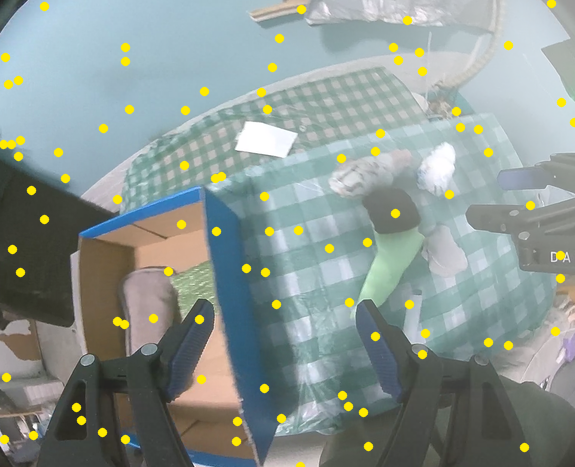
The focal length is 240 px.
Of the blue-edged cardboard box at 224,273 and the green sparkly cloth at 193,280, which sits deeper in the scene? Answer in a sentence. The farther one is the green sparkly cloth.
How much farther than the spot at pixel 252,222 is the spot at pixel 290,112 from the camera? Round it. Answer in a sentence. My estimate is 42cm.
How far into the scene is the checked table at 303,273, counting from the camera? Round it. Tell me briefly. Estimated at 30cm.
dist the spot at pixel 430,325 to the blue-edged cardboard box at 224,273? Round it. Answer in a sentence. I get 27cm.
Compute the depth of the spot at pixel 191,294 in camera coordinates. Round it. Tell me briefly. About 30cm.
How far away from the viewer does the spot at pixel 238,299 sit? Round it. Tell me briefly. Around 24cm.
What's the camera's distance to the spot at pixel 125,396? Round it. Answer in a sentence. It's about 22cm away.
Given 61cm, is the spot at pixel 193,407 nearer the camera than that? yes
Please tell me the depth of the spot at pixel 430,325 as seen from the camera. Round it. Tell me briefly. Maybe 25cm.
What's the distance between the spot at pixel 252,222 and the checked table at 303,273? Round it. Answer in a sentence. I get 10cm.
